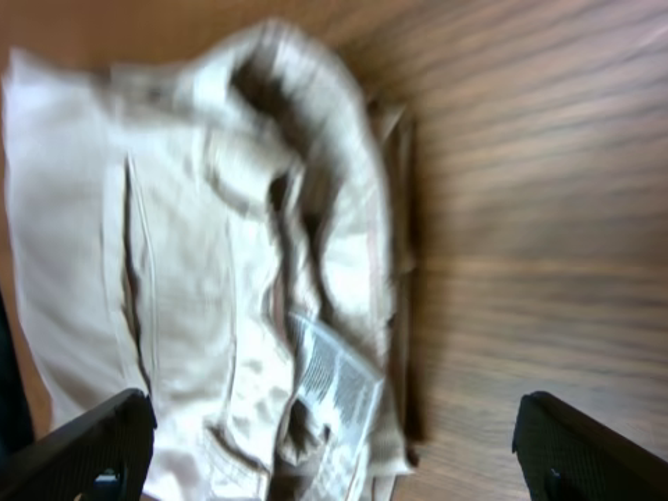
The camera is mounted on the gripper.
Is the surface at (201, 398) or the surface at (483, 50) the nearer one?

Pretty sure it's the surface at (483, 50).

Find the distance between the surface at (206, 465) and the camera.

The surface at (206, 465) sits about 25.0 centimeters away.

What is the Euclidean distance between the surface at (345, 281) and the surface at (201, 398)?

Straight line: 11.3 centimeters.

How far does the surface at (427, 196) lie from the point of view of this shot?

Estimated at 20.6 centimeters.

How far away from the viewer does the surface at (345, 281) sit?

Looks like 18.7 centimeters.

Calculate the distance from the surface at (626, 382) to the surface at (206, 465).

Around 21.1 centimeters, point to point.

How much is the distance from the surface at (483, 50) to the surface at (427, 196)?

About 6.4 centimeters apart.

